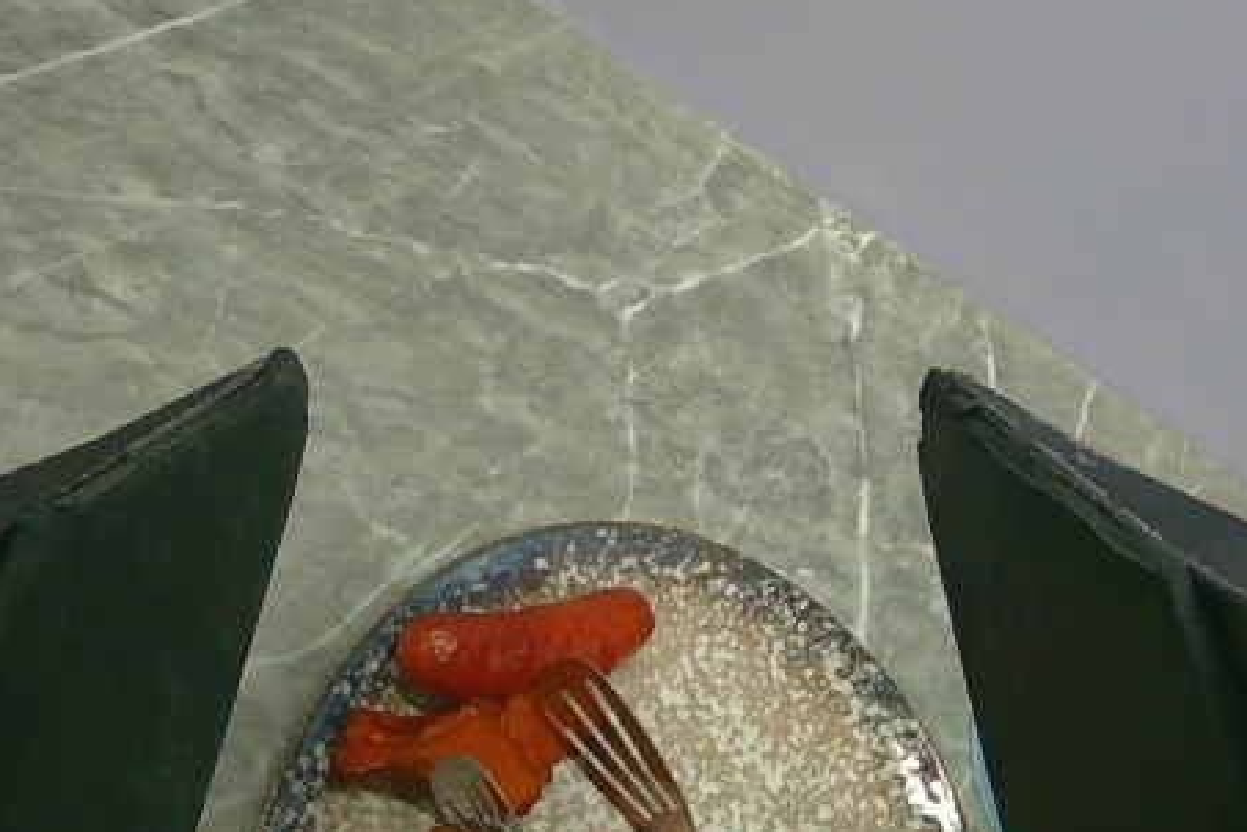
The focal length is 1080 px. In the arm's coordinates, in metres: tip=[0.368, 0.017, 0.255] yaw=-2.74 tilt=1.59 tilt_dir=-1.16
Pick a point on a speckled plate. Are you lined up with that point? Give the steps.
Speckled plate: at (799, 750)
Going straight down, the gripper lands at: (188, 781)
Offset right in the image ≈ 0.213 m
Offset up in the image ≈ 0.041 m
Image right, in the arm's axes = (cos(yaw), sin(yaw)) = (cos(-2.74), sin(-2.74)) = (-0.920, -0.391)
Image up, in the arm's axes = (-sin(yaw), cos(yaw)) = (0.391, -0.920)
Move = offset right × image right + offset up × image up = 0.213 × (-0.920, -0.391) + 0.041 × (0.391, -0.920) = (-0.180, -0.121) m
Goal = tip + move = (0.368, 0.017) + (-0.180, -0.121) = (0.188, -0.104) m
Distance to move = √((-0.180)² + (-0.121)²) = 0.217 m
Lined up (within 0.02 m)? 0.217 ≥ 0.02, so no
